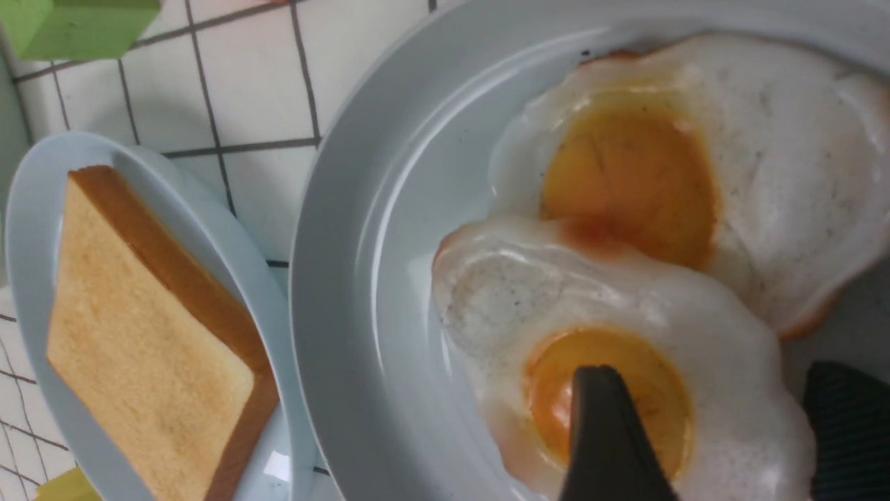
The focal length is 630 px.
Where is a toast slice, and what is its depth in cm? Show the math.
Pixel: (156, 353)
Edge pixels: (62, 227), (246, 462)
Apparent span = sqrt((246 - 62)^2 + (462 - 227)^2) = 298 px
Real span ≈ 12.3 cm
Distance from the camera = focal length * real span / apparent span = 630 * 12.3 / 298 = 26.0 cm
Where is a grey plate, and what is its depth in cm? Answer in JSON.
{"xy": [400, 186], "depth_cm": 17.7}
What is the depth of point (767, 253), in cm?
12.0
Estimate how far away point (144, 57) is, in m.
0.235
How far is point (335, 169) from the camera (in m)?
0.174
